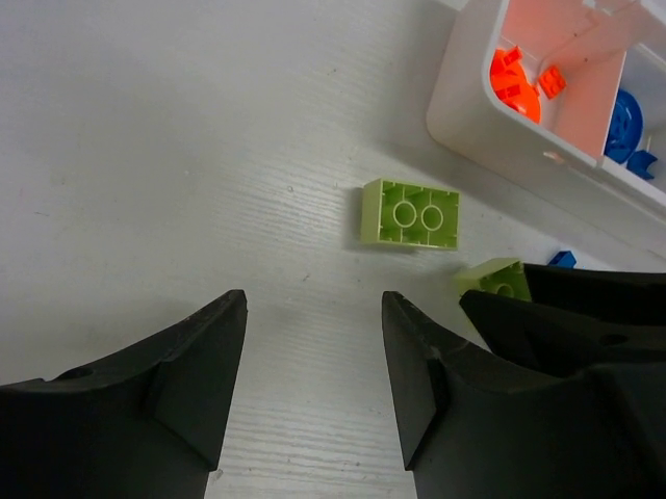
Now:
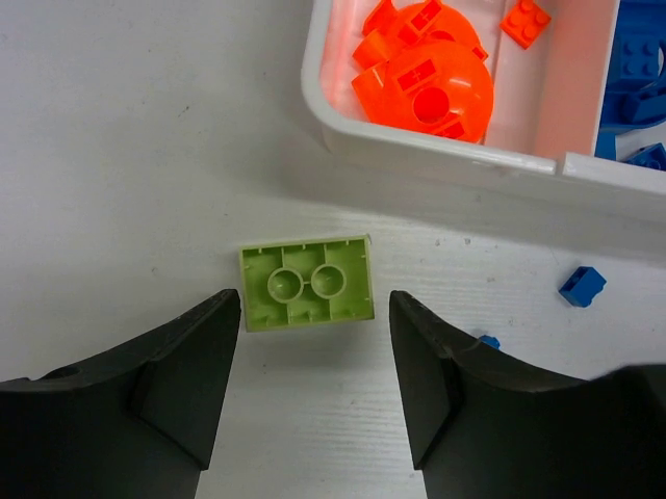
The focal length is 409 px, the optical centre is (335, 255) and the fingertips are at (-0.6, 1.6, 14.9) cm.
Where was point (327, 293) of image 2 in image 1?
[430, 226]
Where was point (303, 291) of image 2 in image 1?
[415, 221]
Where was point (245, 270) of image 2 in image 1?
[382, 196]
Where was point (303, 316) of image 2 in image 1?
[410, 239]
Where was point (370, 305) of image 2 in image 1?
[456, 241]
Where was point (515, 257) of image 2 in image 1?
[526, 236]
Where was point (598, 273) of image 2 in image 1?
[573, 256]
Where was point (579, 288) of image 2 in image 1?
[562, 263]
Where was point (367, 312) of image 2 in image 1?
[453, 245]
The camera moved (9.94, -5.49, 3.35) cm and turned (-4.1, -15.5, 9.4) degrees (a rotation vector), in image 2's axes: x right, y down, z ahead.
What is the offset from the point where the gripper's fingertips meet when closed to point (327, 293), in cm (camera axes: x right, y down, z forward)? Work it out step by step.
Same point in image 1: (430, 226)
Lens distortion: small
Without the rotation = (430, 226) rotated by (4.1, 15.5, -9.4) degrees = (549, 165)
Parallax in x = 549 − 327 = 222 px
Pixels from centre = 549 − 335 = 214 px
Depth = (focal length × move right − pixels from centre × move ahead) / parallax = (409 × 9.94 − 214 × 3.35) / 222 = (4065.46 − 716.9) / 222 = 3348.56 / 222 = 15.1 cm
Right of the camera = (x − centre x) × depth / focal length = (327 − 335) × 15.1 / 409 = -0.3 cm
Down from the camera = (y − centre y) × depth / focal length = (293 − 255) × 15.1 / 409 = 1.4 cm
From the fingertips = (right, down, depth) − fingertips = (-0.3, 1.4, 15.1) − (-0.6, 1.6, 14.9) = (0.3, -0.2, 0.2) cm
Is that point where the fingertips would close? yes
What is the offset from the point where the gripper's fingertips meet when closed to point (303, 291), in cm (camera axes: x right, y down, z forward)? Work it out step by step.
Same point in image 1: (415, 221)
Lens distortion: small
Without the rotation = (415, 221) rotated by (4.1, 15.5, -9.4) degrees = (530, 163)
Parallax in x = 530 − 303 = 227 px
Pixels from centre = 530 − 335 = 195 px
Depth = (focal length × move right − pixels from centre × move ahead) / parallax = (409 × 9.94 − 195 × 3.35) / 227 = (4065.46 − 653.25) / 227 = 3412.21 / 227 = 15.0 cm
Right of the camera = (x − centre x) × depth / focal length = (303 − 335) × 15.0 / 409 = -1.2 cm
Down from the camera = (y − centre y) × depth / focal length = (291 − 255) × 15.0 / 409 = 1.3 cm
From the fingertips = (right, down, depth) − fingertips = (-1.2, 1.3, 15.0) − (-0.6, 1.6, 14.9) = (-0.6, -0.3, 0.1) cm
Is that point where the fingertips would close? yes
